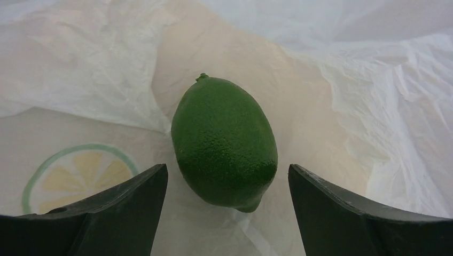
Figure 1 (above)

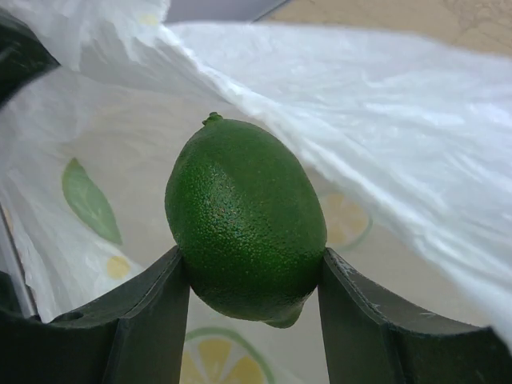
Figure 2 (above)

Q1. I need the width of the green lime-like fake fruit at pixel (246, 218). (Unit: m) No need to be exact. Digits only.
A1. 0.06

